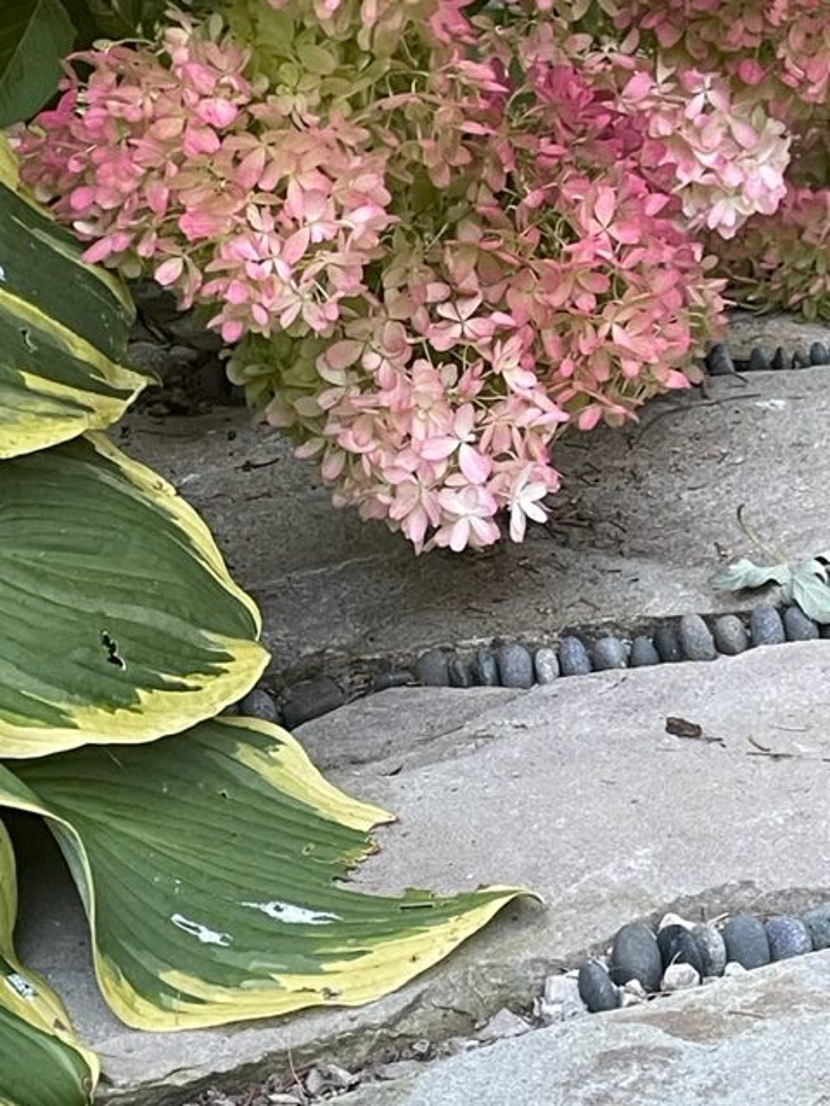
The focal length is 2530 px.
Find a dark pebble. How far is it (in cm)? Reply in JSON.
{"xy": [637, 956], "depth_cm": 124.3}
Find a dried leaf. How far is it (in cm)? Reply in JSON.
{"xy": [751, 576], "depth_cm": 167.9}
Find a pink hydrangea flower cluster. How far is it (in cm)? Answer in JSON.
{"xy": [713, 146], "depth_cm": 159.0}
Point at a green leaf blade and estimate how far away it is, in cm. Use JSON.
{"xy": [234, 880], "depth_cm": 127.3}
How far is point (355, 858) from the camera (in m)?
1.331
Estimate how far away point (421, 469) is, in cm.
147.3
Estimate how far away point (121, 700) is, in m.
1.280
